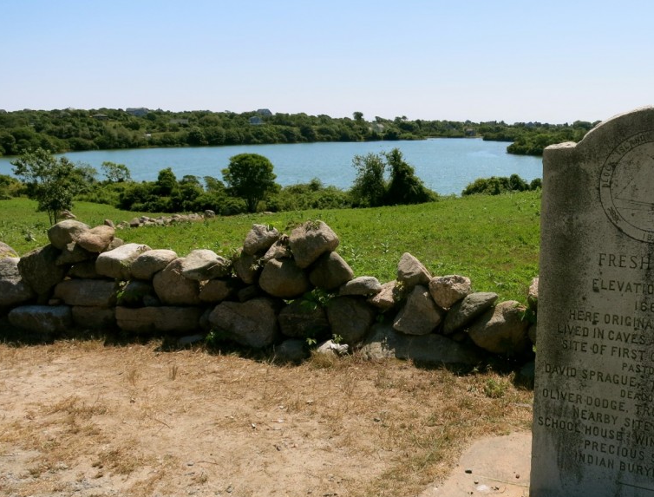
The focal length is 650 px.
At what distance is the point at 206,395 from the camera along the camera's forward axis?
7.82m

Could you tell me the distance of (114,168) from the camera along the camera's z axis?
52.5m

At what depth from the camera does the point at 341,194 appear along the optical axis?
42.1 m

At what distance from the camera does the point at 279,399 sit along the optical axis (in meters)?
7.57

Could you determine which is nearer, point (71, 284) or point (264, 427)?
point (264, 427)

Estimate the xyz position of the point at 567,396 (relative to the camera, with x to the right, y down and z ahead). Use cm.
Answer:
(193, 119, 512)

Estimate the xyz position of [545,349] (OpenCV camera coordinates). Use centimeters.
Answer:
(177, 82, 517)

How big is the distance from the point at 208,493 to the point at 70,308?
5.57 meters

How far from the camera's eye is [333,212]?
26.2 metres

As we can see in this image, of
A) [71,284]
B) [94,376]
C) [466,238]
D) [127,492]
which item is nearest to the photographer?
[127,492]

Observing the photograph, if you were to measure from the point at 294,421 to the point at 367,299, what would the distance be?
2358mm

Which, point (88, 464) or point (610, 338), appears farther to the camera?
point (88, 464)

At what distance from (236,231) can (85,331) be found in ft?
29.2

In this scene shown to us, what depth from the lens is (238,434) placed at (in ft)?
22.3

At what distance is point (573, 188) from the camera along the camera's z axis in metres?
4.78

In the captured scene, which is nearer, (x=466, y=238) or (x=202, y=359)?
(x=202, y=359)

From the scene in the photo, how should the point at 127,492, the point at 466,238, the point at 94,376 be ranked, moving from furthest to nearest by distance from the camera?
the point at 466,238 > the point at 94,376 > the point at 127,492

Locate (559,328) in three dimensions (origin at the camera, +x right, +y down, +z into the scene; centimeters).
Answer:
(184, 64, 507)

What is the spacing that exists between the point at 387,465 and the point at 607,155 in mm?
3383

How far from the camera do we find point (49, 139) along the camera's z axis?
7153 centimetres

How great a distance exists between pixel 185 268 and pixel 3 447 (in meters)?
3.44

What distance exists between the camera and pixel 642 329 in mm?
4719

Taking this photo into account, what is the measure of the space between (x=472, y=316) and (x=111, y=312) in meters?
5.51
